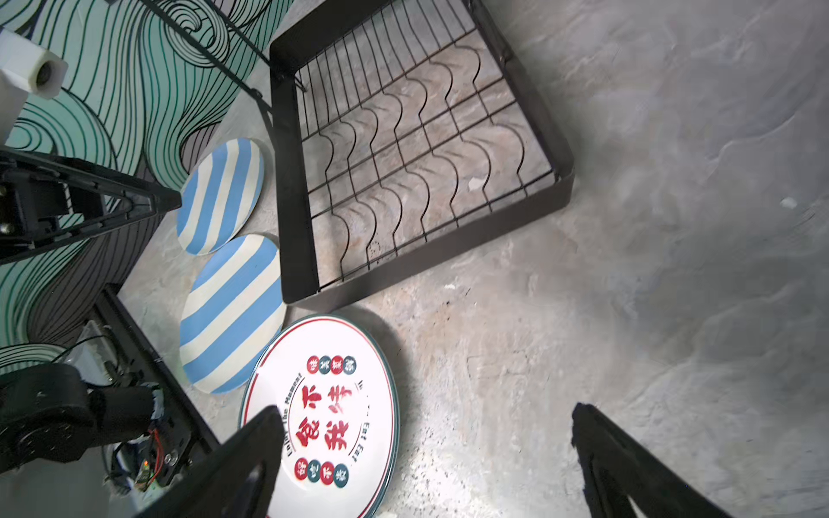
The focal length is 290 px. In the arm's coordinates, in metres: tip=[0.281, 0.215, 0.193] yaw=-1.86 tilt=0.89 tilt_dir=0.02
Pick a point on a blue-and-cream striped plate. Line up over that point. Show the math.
Blue-and-cream striped plate: at (234, 306)
Going straight down, the gripper lands at: (496, 394)
Error right in the picture ≈ -0.350 m
Error up in the picture ≈ 0.094 m
Picture right, in the arm's axes = (cos(yaw), sin(yaw)) = (cos(-1.86), sin(-1.86)) = (-0.285, -0.958)
Picture up, in the arm's axes = (-sin(yaw), cos(yaw)) = (0.958, -0.285)
Move = error right * picture right + error up * picture up = -0.350 * (-0.285, -0.958) + 0.094 * (0.958, -0.285) = (0.190, 0.309) m
New position = tip + move = (0.281, 0.215) + (0.190, 0.309) = (0.471, 0.524) m
Length of the move = sqrt(0.190^2 + 0.309^2) = 0.363 m
Lined up before the move (within 0.02 m)? 0.363 >= 0.02, so no
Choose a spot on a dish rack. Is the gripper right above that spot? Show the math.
Dish rack: at (424, 157)
Going straight down, the gripper lands at: (496, 394)
Error right in the picture ≈ -0.060 m
Error up in the picture ≈ 0.238 m
Picture right, in the arm's axes = (cos(yaw), sin(yaw)) = (cos(-1.86), sin(-1.86)) = (-0.285, -0.958)
Picture up, in the arm's axes = (-sin(yaw), cos(yaw)) = (0.958, -0.285)
Move = error right * picture right + error up * picture up = -0.060 * (-0.285, -0.958) + 0.238 * (0.958, -0.285) = (0.245, -0.010) m
New position = tip + move = (0.281, 0.215) + (0.245, -0.010) = (0.526, 0.205) m
Length of the move = sqrt(0.245^2 + (-0.010)^2) = 0.245 m
Lined up (within 0.02 m)? 0.245 >= 0.02, so no
